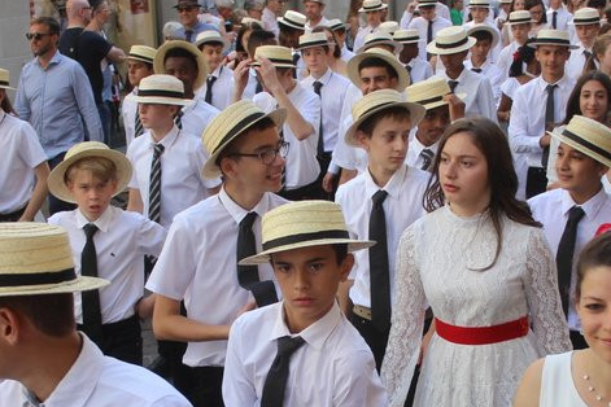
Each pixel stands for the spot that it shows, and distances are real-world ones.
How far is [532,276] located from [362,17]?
1373 cm

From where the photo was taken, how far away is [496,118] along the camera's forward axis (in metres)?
11.0

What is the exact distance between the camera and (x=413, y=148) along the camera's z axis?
719cm

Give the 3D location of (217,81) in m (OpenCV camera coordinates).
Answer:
(-0.81, -1.12, 10.89)

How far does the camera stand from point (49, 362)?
2773 mm

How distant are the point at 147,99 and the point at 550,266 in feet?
12.3

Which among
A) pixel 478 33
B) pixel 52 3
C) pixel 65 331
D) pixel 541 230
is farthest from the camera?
pixel 52 3

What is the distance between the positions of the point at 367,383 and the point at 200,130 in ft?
14.9

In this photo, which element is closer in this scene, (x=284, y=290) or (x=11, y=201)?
(x=284, y=290)

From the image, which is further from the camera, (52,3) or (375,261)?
(52,3)

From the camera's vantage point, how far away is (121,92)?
1833cm

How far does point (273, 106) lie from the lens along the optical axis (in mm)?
9763

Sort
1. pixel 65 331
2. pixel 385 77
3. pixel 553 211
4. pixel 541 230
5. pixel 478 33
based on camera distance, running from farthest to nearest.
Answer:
pixel 478 33, pixel 385 77, pixel 553 211, pixel 541 230, pixel 65 331

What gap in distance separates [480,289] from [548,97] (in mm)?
5503

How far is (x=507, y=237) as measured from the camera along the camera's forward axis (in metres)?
4.54

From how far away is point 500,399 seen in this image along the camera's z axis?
14.6 feet

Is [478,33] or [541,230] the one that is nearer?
[541,230]

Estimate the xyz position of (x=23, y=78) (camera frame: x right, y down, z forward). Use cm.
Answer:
(-247, -109, 1049)

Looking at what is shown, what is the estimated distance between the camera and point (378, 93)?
247 inches

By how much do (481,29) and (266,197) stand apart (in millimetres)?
6246

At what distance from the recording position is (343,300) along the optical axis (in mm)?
5338

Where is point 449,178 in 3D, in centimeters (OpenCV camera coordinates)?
(57, -10, 460)

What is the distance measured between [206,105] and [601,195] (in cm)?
357
